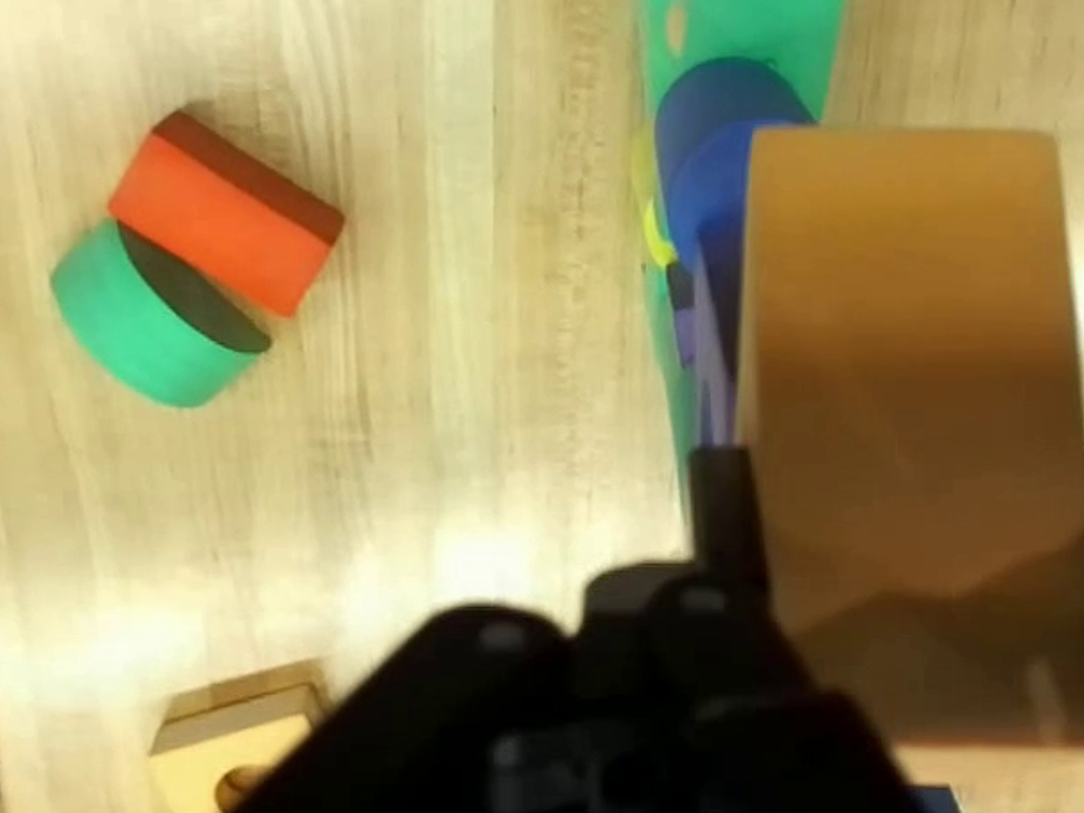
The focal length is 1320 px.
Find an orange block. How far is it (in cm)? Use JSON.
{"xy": [207, 201], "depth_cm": 48.0}
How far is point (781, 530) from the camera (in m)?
0.151
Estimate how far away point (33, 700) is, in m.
0.607
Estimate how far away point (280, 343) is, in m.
0.546
